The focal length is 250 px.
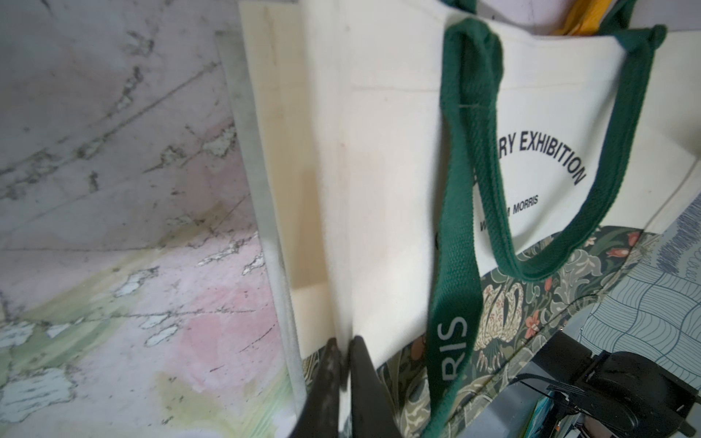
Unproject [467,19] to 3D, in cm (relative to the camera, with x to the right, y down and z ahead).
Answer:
(4.1, -6.1, 8.2)

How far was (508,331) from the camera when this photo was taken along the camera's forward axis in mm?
215

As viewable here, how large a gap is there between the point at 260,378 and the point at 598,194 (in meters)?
0.27

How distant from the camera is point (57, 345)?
10.4cm

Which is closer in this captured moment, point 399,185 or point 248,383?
point 399,185

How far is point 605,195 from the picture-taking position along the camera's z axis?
17.9 cm

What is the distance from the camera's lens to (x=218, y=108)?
102 millimetres

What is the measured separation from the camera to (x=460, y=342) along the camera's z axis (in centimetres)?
13.2

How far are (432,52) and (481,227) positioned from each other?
4.16 inches

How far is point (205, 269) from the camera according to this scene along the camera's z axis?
0.398 feet

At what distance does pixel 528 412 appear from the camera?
581mm

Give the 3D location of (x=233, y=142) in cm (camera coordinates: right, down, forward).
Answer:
(-4.9, -2.9, 10.8)

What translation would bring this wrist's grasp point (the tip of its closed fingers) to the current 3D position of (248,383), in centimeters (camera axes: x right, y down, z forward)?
(-6.3, 5.3, 6.4)

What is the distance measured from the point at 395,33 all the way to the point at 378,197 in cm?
5.0

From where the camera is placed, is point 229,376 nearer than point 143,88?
No

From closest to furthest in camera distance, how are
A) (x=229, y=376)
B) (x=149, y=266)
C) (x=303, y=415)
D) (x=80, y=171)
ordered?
(x=303, y=415) < (x=80, y=171) < (x=149, y=266) < (x=229, y=376)

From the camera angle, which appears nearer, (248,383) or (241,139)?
(241,139)

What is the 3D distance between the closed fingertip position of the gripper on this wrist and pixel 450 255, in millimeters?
64

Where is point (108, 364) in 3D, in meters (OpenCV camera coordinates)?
(-0.111, 0.067, 0.115)

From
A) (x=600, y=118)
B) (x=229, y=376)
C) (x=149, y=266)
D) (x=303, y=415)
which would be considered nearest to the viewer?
(x=303, y=415)

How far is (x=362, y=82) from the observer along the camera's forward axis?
0.07 metres

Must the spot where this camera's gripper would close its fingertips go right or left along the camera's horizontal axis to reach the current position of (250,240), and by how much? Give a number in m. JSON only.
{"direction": "left", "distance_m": 0.049}

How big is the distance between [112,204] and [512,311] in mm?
276

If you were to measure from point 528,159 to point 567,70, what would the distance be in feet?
0.18

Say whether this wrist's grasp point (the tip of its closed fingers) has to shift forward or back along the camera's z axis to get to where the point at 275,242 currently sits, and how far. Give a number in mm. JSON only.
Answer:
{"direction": "forward", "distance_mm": 38}

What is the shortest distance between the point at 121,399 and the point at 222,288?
0.233ft

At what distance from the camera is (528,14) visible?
15.8 cm
